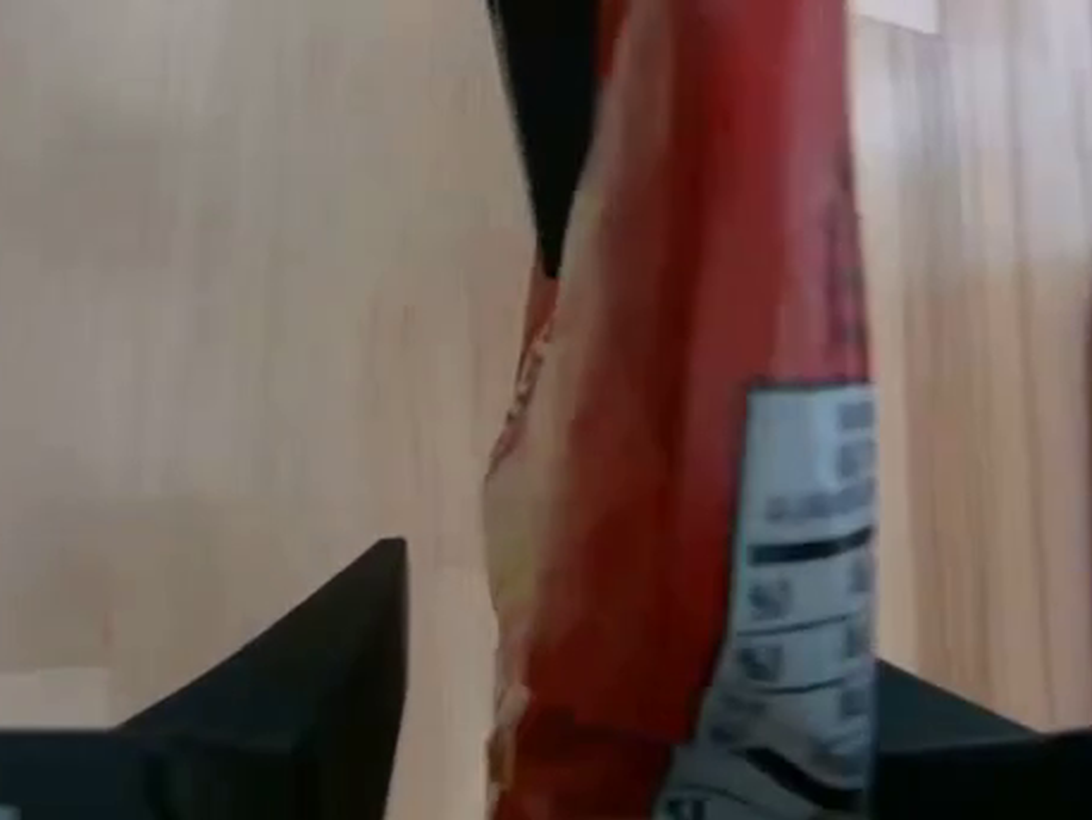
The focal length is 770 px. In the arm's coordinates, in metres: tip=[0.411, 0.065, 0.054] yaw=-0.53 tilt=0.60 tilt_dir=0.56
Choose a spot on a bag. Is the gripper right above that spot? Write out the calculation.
Bag: at (699, 477)
Spot straight below the gripper: (529, 564)
Offset right in the picture: about -0.012 m (as if seen from straight overhead; perspective puts the point's pixel right of the landing spot)
Offset up in the picture: about 0.006 m
Picture right, in the arm's axes = (cos(yaw), sin(yaw)) = (cos(-0.53), sin(-0.53)) = (0.863, -0.506)
Picture up, in the arm's axes = (-sin(yaw), cos(yaw)) = (0.506, 0.863)
Move = offset right * picture right + offset up * picture up = -0.012 * (0.863, -0.506) + 0.006 * (0.506, 0.863) = (-0.007, 0.011) m
Goal = tip + move = (0.411, 0.065) + (-0.007, 0.011) = (0.404, 0.076) m
Distance to move = sqrt((-0.007)^2 + 0.011^2) = 0.013 m
Lined up (within 0.02 m)? 0.013 < 0.02, so yes
